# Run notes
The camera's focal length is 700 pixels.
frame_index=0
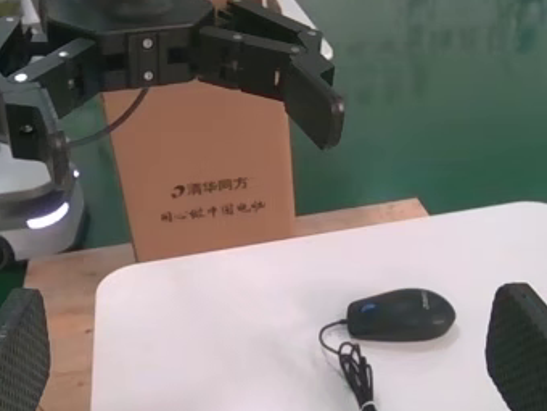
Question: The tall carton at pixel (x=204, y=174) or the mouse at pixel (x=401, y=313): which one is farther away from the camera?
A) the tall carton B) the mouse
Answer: A) the tall carton

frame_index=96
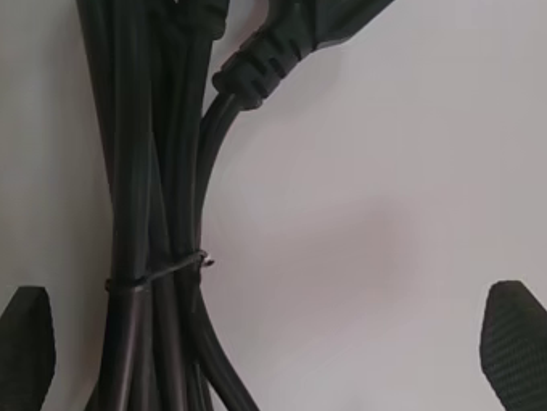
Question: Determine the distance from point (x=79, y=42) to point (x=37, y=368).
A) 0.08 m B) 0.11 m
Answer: A) 0.08 m

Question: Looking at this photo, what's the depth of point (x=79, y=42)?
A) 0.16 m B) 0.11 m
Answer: A) 0.16 m

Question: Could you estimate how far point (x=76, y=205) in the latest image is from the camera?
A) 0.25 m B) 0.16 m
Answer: B) 0.16 m

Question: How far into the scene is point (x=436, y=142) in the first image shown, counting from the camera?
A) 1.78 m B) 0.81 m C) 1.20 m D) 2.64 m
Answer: D) 2.64 m

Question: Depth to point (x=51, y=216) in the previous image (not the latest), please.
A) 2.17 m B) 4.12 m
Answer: A) 2.17 m

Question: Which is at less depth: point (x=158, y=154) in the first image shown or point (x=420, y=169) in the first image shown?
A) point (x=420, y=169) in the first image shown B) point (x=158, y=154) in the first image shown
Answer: B) point (x=158, y=154) in the first image shown

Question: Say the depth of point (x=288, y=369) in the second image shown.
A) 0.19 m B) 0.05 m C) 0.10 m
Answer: A) 0.19 m

